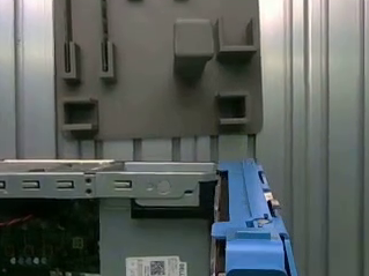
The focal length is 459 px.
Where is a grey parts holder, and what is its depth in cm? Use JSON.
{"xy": [156, 32], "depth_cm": 46.0}
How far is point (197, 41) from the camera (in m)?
0.33
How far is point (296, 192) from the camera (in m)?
0.48
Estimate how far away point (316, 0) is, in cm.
48.3
